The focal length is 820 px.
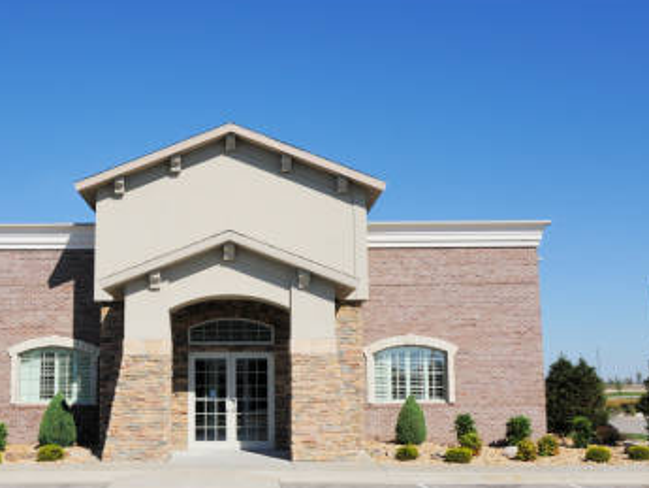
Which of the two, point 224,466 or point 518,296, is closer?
point 224,466

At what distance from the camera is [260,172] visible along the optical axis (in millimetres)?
22300

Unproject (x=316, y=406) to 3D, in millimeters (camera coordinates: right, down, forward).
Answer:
(-191, 3800, 19561)

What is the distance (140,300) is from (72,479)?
182 inches

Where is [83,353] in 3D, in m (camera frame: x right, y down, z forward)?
(-6.89, 3.14, 23.16)

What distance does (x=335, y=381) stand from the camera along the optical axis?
19.8m

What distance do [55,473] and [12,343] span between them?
6874 mm

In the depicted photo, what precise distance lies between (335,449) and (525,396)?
761cm

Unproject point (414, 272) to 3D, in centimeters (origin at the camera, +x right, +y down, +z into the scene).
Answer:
(263, 83, 2471)

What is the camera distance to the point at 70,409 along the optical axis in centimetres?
2283

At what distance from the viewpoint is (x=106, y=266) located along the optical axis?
21.4 m

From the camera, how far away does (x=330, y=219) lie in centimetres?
2227

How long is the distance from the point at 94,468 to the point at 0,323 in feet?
23.7

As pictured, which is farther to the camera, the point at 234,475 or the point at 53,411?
the point at 53,411

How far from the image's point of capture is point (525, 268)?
82.2 feet

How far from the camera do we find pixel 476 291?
81.5 ft

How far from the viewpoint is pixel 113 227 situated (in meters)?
21.6

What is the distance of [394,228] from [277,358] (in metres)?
5.38

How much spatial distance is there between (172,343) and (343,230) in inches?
214

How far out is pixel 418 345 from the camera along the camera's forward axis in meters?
24.4

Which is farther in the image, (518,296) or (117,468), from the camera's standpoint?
(518,296)
